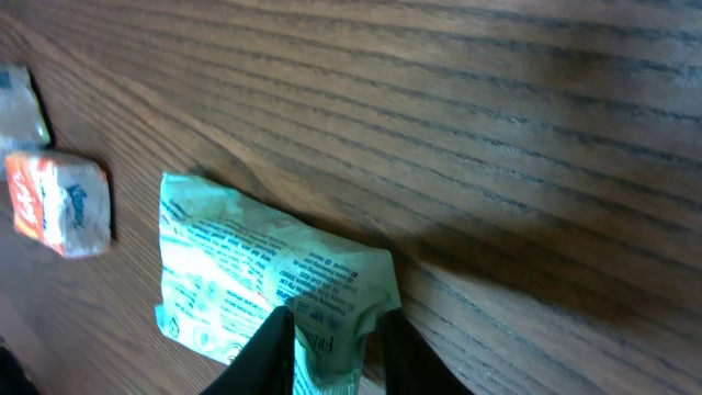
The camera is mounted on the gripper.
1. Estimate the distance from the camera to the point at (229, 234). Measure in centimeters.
12 centimeters.
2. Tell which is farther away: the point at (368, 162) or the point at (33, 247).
The point at (33, 247).
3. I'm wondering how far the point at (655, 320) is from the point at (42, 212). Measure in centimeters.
26 centimeters.
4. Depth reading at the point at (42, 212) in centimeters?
19 centimeters.
